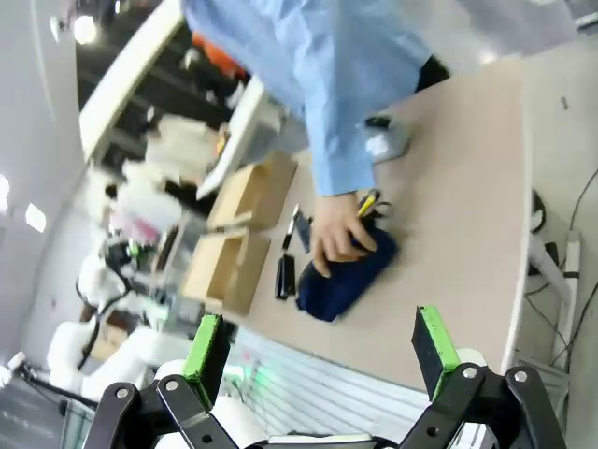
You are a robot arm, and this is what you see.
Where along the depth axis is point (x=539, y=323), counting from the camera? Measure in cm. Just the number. 102.5
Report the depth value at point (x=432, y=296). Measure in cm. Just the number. 48.1
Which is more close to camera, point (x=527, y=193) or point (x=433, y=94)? point (x=527, y=193)
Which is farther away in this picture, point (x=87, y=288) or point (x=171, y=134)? point (x=171, y=134)
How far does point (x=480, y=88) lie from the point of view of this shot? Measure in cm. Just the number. 54.1
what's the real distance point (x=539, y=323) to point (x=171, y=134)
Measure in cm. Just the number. 273.7
